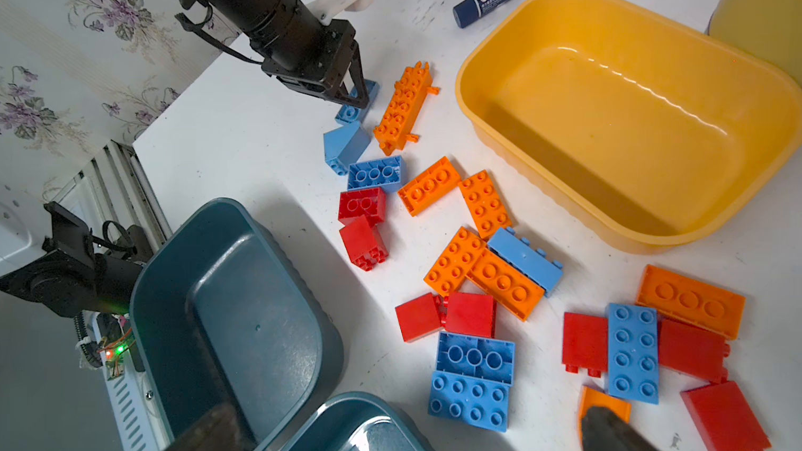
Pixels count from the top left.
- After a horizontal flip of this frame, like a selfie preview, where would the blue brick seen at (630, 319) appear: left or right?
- Left
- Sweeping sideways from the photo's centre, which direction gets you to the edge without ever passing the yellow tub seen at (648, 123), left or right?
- Left
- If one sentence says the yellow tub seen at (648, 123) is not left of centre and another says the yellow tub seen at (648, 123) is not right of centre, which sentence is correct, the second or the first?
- The first
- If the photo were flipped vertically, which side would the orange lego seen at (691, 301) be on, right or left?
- Right
